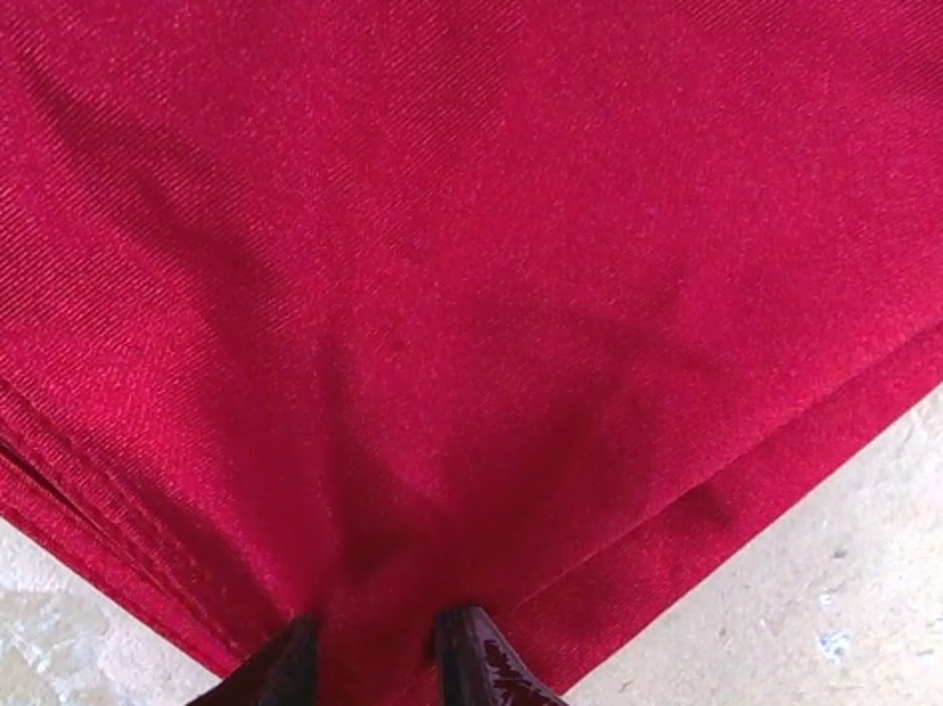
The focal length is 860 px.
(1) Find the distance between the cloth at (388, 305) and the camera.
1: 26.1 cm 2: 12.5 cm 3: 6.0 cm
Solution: 2
